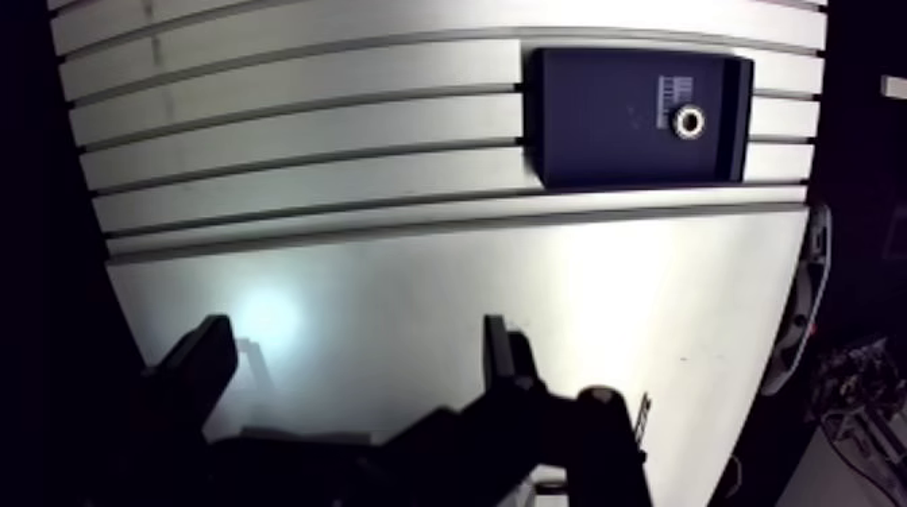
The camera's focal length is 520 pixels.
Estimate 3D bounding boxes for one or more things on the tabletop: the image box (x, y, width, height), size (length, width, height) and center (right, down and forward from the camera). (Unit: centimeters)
- dark blue box: [524, 49, 229, 138], [21.9, 12.9, 3.1], [17.3, -12.2, 43.8] cm

